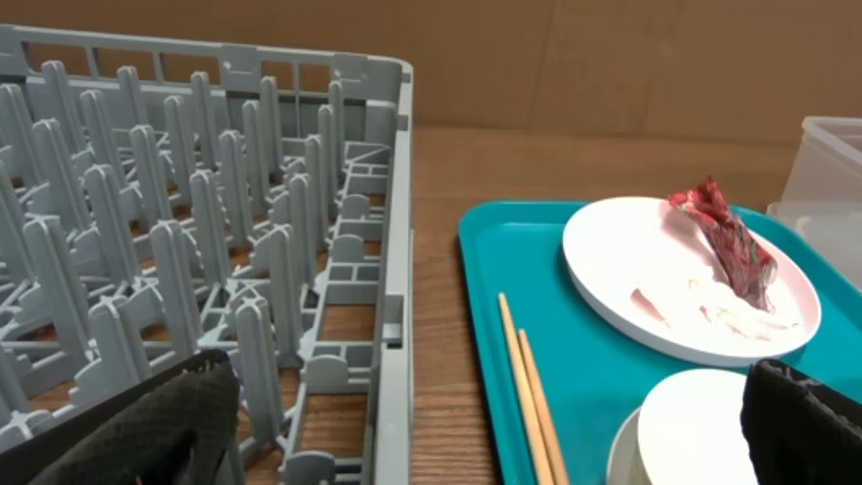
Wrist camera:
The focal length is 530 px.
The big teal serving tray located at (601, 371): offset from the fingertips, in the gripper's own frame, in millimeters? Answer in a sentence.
The TCP reaches the big teal serving tray located at (601, 371) after a tool-frame translation of 66 mm to the right, 167 mm down and 170 mm forward.

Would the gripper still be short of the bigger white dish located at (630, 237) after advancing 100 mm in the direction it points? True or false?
True

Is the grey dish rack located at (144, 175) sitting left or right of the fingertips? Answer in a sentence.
That's left.

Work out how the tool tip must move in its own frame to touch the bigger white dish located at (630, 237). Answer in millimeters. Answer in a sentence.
The fingertips will meet the bigger white dish located at (630, 237) after a gripper-frame move of 113 mm to the right, 153 mm down and 306 mm forward.

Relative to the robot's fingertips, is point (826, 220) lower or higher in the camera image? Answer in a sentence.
Point (826, 220) is higher in the camera image.

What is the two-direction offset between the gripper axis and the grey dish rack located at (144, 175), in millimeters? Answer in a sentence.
The in-plane displacement from the gripper axis to the grey dish rack located at (144, 175) amounts to 227 mm to the left and 69 mm down.

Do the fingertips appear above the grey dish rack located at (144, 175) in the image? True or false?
False.

